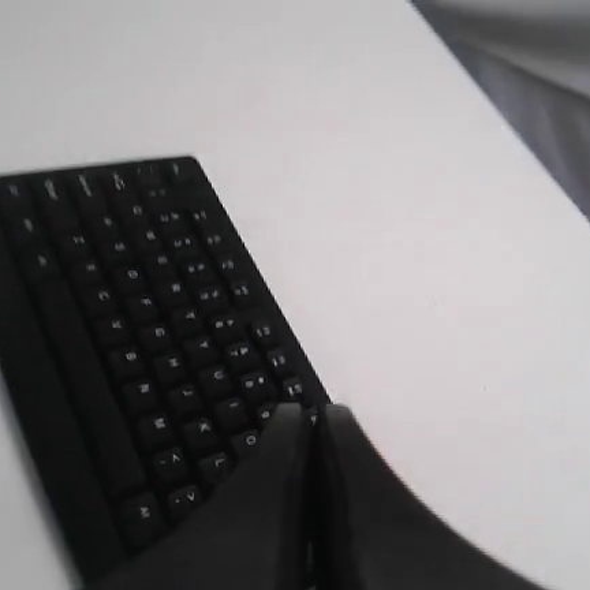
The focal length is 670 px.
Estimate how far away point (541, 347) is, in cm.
48.5
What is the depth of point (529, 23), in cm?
110.3
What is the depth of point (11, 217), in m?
0.359
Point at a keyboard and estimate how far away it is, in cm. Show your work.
Pixel: (148, 348)
Opposite edges: (8, 389), (267, 286)
Size in pixels = √((267 − 8)² + (389 − 286)²) = 279 px
Real size ≈ 14.8 cm
Distance = focal length × real size / size in pixels = 670 × 14.8 / 279 = 35.5 cm
